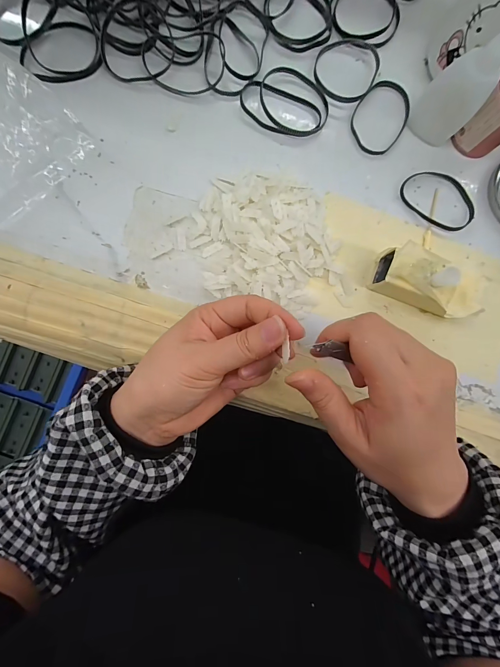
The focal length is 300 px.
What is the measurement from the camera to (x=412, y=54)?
28.0 cm

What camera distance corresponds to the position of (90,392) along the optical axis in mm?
190

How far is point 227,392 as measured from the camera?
8.62 inches

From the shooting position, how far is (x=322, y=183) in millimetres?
270

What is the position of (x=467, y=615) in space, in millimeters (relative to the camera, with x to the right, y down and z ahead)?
(149, 194, 207)

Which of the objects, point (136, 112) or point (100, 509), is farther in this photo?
point (136, 112)

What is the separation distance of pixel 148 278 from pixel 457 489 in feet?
0.879

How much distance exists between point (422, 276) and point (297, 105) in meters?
0.185

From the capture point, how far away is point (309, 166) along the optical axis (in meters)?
0.269

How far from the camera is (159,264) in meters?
0.258

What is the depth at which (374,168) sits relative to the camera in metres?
0.274

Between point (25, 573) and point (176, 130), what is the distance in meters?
0.374

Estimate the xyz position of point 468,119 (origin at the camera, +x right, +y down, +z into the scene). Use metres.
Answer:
(0.181, -0.177, 0.249)

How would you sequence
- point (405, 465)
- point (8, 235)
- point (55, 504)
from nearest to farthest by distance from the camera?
1. point (405, 465)
2. point (55, 504)
3. point (8, 235)

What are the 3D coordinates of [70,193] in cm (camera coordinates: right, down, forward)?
(-15.2, -11.8, 25.5)

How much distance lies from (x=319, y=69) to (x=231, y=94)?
0.277 ft

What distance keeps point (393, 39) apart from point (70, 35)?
289mm

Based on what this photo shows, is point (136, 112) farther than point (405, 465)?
Yes

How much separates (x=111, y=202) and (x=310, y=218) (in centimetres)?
17.1

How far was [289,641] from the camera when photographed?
0.950 ft

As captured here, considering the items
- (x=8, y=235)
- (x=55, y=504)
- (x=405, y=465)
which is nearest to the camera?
(x=405, y=465)

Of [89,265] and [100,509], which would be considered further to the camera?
[89,265]

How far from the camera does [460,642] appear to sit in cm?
23.1
